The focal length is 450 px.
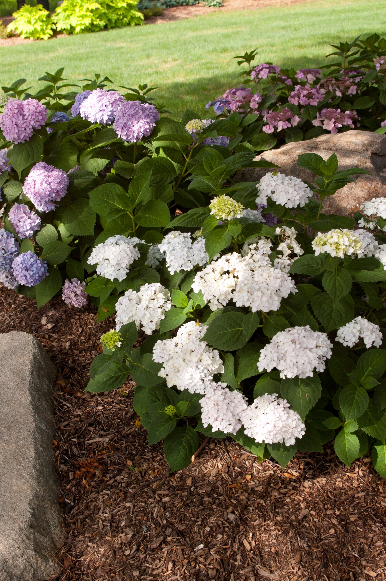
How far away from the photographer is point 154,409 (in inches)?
79.7

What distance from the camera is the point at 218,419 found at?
1.79m

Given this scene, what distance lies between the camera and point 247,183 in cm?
212

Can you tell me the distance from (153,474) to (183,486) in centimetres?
16

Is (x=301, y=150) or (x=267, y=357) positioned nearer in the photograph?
(x=267, y=357)

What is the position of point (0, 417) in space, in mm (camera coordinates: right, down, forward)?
(-926, 607, 2171)

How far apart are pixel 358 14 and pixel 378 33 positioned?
4.22 metres

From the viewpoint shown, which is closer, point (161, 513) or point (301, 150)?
point (161, 513)

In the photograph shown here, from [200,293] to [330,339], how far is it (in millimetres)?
642

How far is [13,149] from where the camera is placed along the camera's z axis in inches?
106

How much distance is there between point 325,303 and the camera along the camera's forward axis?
1813mm

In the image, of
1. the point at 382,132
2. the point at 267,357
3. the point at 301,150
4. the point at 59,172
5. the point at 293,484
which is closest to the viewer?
the point at 267,357

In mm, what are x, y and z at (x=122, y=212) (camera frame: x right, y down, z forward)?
(-359, -400, 2306)

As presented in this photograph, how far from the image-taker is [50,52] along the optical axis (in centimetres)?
1137

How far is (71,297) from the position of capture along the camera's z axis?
297 cm

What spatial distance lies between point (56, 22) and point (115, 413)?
15.6 meters

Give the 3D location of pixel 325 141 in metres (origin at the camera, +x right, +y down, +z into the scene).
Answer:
(1.05, -1.18, 3.58)

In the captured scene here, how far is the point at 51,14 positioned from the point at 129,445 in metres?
17.3

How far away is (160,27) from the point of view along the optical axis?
46.8 feet

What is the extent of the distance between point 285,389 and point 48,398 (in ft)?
4.34

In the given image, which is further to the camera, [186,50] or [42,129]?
[186,50]

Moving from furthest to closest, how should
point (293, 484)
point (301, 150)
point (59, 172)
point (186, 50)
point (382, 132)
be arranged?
point (186, 50)
point (382, 132)
point (301, 150)
point (59, 172)
point (293, 484)

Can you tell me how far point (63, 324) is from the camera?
9.84 feet
